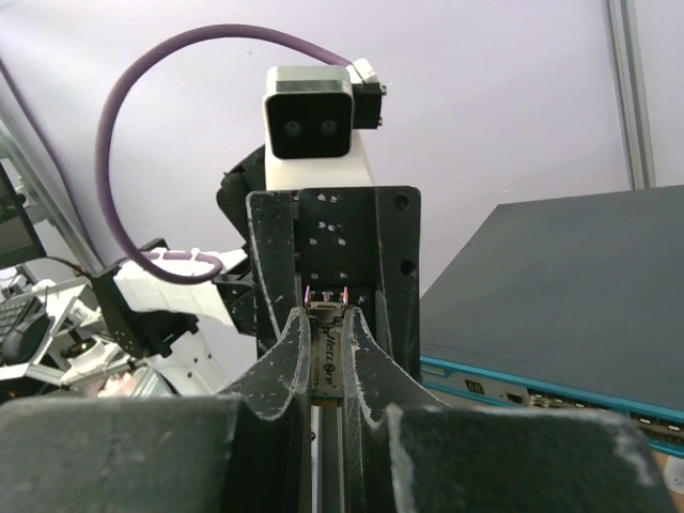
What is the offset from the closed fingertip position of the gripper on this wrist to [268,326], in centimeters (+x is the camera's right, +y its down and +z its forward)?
(-3.0, 1.0, 4.2)

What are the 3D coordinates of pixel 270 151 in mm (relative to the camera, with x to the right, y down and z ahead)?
(-39, -60, 232)

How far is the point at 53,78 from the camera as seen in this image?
0.72m

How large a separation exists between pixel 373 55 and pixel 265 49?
182 millimetres

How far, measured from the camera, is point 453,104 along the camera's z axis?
0.73m

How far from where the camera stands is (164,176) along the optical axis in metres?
0.79

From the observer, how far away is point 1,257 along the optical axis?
2.240 ft

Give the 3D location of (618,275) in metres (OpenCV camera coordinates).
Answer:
(0.236, 0.013, 0.354)

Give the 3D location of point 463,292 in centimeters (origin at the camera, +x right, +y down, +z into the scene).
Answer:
(12.7, 3.4, 43.7)

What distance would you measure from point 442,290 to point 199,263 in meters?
0.26

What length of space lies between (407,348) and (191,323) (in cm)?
43.1

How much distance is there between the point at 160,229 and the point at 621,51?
34.78 inches

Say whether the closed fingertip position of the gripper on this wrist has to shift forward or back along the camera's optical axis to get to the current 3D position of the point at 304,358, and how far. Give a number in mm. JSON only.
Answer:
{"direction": "back", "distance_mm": 50}

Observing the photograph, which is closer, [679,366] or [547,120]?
[679,366]

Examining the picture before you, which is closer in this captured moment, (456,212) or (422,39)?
(422,39)

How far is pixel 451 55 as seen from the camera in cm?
70.2

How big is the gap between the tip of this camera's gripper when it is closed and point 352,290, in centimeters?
5.9

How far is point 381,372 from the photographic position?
9.2cm

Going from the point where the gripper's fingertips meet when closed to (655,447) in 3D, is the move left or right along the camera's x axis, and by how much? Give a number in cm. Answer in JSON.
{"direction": "right", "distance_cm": 2.9}

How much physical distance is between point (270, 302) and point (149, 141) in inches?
27.80

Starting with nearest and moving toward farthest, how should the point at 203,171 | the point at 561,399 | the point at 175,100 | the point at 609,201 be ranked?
the point at 561,399 → the point at 609,201 → the point at 175,100 → the point at 203,171

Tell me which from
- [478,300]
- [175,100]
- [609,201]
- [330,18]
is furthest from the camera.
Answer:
[175,100]

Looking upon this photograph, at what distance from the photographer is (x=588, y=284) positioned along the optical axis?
1.184 feet

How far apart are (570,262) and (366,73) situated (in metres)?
0.30

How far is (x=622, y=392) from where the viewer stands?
26.3 centimetres

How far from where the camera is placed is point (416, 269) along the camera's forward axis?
0.19 m

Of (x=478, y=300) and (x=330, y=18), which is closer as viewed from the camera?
(x=478, y=300)
